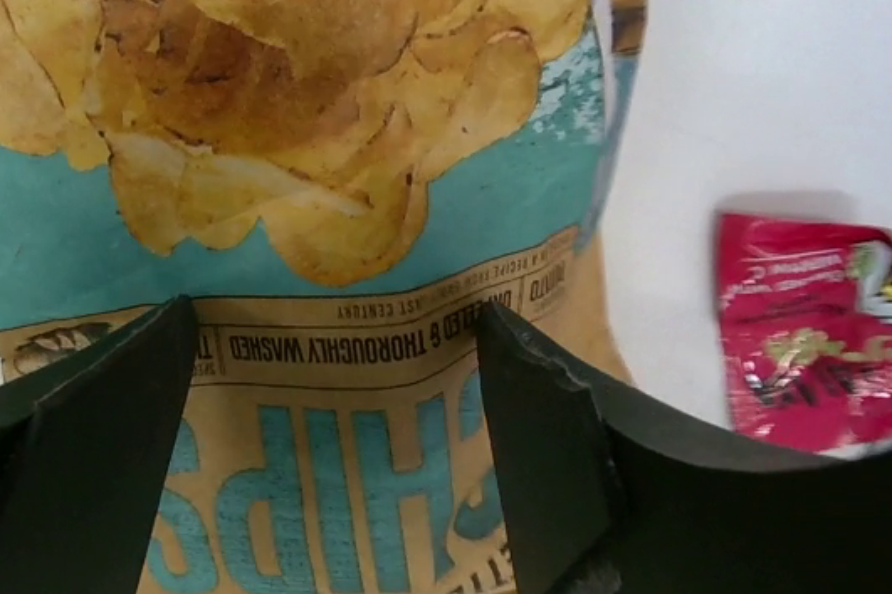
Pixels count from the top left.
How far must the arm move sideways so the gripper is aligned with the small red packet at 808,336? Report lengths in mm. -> Roughly 168mm right for the small red packet at 808,336.
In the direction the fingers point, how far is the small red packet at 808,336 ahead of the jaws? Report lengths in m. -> 0.043m from the fingertips.
